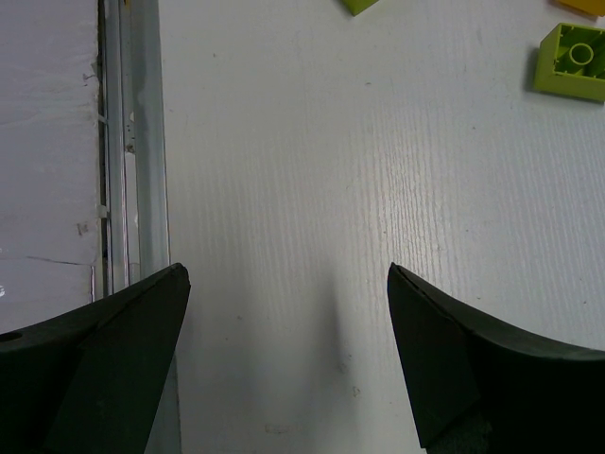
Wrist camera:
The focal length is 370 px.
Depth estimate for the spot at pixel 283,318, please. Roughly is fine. about 223 mm
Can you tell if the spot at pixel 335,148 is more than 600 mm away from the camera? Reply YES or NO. NO
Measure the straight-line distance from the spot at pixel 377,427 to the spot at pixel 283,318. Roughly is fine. about 84 mm
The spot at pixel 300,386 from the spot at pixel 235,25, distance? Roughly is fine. about 235 mm
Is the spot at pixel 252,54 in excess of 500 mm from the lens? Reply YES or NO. NO
